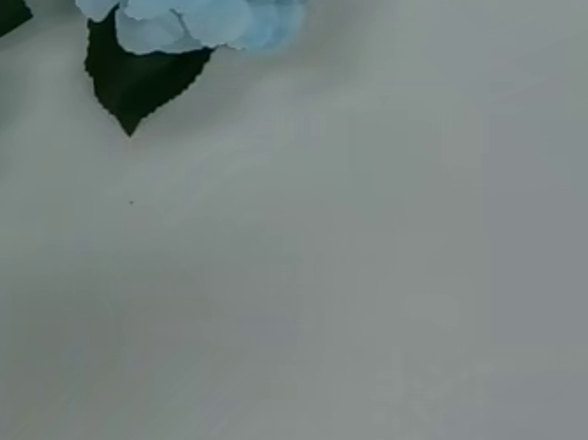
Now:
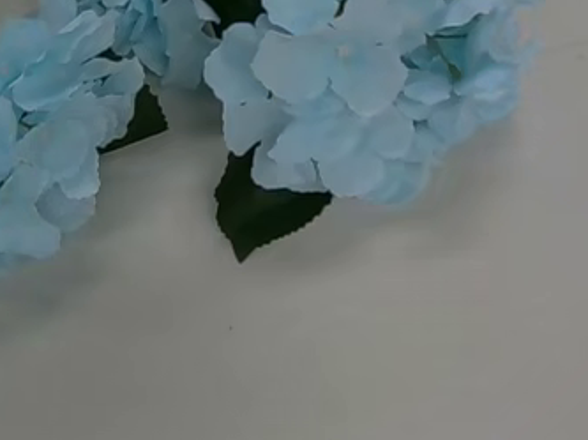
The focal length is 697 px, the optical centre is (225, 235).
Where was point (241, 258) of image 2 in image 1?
[129, 132]
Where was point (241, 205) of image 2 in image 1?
[118, 78]
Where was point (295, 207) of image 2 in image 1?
[175, 70]
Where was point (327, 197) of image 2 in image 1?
[205, 53]
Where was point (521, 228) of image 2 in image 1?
[402, 47]
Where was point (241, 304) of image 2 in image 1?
[139, 176]
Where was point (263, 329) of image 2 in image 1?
[166, 196]
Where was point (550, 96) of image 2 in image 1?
out of view
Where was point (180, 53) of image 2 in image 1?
out of view
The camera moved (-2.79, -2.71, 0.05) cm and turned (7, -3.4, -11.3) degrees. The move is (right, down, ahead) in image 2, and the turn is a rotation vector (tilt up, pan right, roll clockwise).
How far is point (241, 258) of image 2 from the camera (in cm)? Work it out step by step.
Match in image 1: (129, 132)
Lens distortion: small
Corrected for the turn = (129, 132) rotated by (-7, 3.4, 11.3) degrees = (185, 205)
Shift in x = 185 − 241 = -56 px
Pixels from centre = 185 − 225 = -40 px
Depth = (focal length × move right − pixels from centre × move ahead) / shift = (697 × (-2.79) − (-40) × 0.05) / (-56) = (-1944.63 − (-2)) / (-56) = -1942.63 / (-56) = 34.7 cm
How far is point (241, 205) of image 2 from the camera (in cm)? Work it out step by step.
Match in image 1: (118, 78)
Lens distortion: small
Corrected for the turn = (118, 78) rotated by (-7, 3.4, 11.3) degrees = (185, 152)
Shift in x = 185 − 241 = -56 px
Pixels from centre = 185 − 225 = -40 px
Depth = (focal length × move right − pixels from centre × move ahead) / shift = (697 × (-2.79) − (-40) × 0.05) / (-56) = (-1944.63 − (-2)) / (-56) = -1942.63 / (-56) = 34.7 cm
